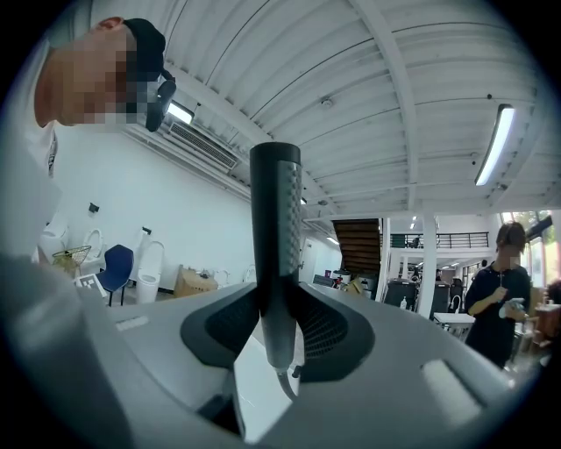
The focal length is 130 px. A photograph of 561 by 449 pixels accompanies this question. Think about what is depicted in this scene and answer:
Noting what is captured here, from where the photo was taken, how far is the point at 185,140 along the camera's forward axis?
5.735ft

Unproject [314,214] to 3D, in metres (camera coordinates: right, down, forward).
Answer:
(1.032, -0.193, 3.876)

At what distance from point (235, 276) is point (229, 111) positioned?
3286mm

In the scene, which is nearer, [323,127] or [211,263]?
[323,127]

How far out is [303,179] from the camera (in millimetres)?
2341

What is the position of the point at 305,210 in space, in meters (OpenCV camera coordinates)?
(0.788, -0.304, 3.984)

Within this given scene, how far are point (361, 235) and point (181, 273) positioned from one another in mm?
4433

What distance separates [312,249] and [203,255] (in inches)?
159.96

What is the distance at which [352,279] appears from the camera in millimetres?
3448

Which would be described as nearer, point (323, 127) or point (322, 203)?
point (323, 127)

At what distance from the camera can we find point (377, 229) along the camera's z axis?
3136 mm

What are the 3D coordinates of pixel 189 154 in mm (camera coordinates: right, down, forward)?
(-1642, -1212, 2024)

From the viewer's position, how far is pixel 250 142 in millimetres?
1948

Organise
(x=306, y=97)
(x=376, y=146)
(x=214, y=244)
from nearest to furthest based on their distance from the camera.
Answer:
(x=306, y=97)
(x=376, y=146)
(x=214, y=244)

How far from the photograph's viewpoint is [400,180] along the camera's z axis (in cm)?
173.2

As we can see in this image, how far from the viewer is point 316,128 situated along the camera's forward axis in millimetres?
1452

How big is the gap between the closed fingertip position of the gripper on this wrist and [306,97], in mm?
1707

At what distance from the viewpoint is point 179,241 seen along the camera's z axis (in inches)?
90.57

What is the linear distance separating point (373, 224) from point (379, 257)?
1.237 metres

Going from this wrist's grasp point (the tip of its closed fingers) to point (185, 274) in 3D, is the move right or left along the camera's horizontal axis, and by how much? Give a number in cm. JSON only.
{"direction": "left", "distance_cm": 157.1}

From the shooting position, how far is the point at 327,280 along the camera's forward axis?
297.9 cm

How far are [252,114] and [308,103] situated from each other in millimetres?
719

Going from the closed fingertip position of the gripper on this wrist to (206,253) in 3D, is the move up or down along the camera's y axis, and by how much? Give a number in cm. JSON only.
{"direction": "down", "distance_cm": 66.9}

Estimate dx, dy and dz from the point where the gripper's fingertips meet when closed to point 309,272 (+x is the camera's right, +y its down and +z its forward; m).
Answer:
(1.243, 2.041, 5.043)

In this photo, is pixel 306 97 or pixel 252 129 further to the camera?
pixel 252 129

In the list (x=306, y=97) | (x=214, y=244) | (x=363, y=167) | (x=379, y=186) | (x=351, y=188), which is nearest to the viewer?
(x=306, y=97)

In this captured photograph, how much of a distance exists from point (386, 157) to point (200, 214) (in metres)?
3.487
